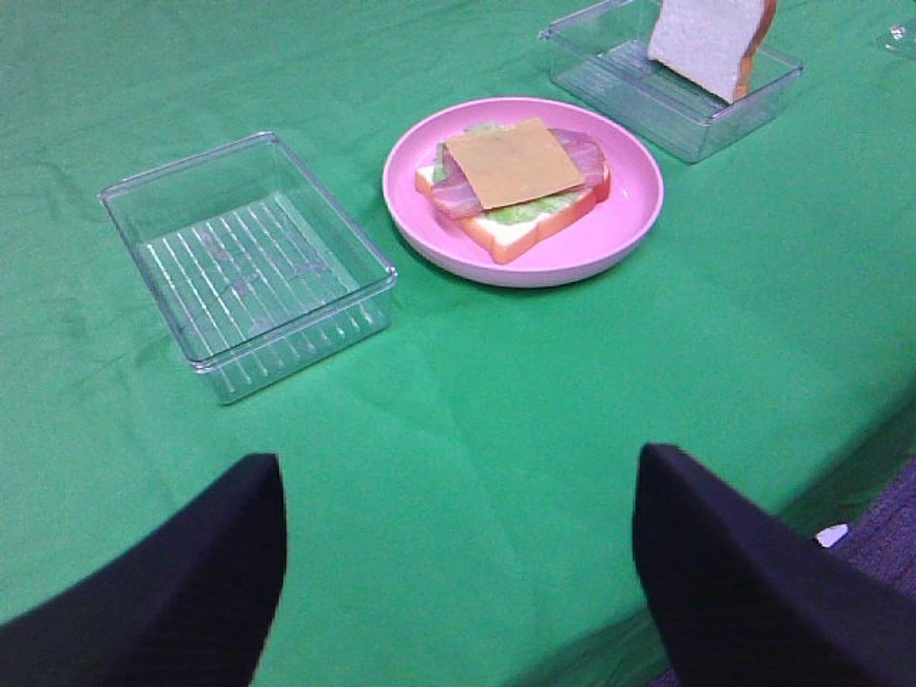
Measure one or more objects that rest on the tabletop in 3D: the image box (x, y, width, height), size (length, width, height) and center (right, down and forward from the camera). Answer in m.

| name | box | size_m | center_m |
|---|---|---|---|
| clear plastic container | [99, 132, 297, 272] | [0.192, 0.133, 0.050] | [-0.143, -0.060, 0.484] |

